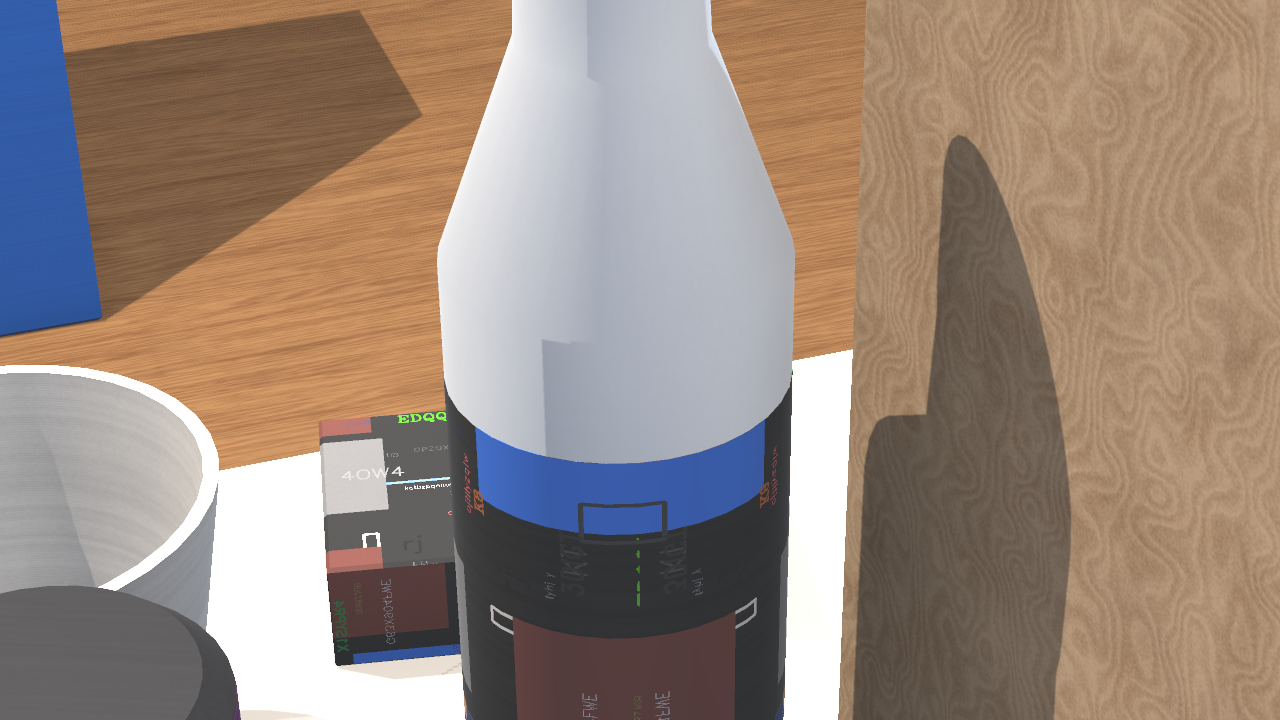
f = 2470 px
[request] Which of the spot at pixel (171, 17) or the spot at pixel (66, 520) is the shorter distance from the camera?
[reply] the spot at pixel (66, 520)
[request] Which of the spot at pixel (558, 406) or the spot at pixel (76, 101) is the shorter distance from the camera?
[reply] the spot at pixel (558, 406)
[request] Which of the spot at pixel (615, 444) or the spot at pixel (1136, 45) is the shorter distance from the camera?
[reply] the spot at pixel (1136, 45)
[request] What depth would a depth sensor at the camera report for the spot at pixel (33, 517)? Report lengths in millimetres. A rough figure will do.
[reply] 506mm
